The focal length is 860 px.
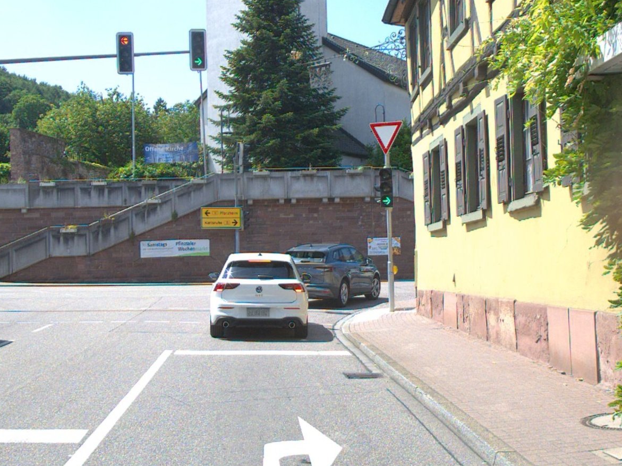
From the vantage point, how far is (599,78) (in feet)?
21.7

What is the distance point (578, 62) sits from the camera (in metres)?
6.70

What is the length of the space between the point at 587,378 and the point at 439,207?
26.8 feet

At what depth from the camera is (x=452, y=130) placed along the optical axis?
15.1m

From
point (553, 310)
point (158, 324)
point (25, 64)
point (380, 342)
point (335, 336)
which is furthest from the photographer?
point (25, 64)

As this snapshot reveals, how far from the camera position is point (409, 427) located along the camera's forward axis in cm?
746

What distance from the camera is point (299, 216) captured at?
44.0 metres

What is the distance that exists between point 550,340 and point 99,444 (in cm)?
577

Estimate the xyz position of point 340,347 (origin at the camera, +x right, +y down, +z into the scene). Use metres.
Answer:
(0.47, 1.72, 13.47)

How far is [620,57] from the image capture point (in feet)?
20.3

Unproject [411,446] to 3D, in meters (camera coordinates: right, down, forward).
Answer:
(0.79, 1.59, 6.71)

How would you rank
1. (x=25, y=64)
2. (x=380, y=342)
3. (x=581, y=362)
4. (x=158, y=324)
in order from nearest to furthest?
1. (x=581, y=362)
2. (x=380, y=342)
3. (x=158, y=324)
4. (x=25, y=64)

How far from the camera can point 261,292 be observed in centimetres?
1458

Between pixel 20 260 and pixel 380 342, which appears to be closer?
pixel 380 342

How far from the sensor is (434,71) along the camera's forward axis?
1560 cm

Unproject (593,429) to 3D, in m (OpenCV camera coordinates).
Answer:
(2.16, 1.43, 6.58)

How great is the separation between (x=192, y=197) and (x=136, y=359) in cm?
3207

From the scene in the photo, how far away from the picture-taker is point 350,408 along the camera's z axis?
8.38m

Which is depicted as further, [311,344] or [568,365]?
[311,344]

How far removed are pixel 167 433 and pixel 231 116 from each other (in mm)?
52516

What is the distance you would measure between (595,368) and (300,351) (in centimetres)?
513

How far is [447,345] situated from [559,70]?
21.6ft

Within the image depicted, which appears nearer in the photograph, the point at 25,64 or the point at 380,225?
the point at 25,64
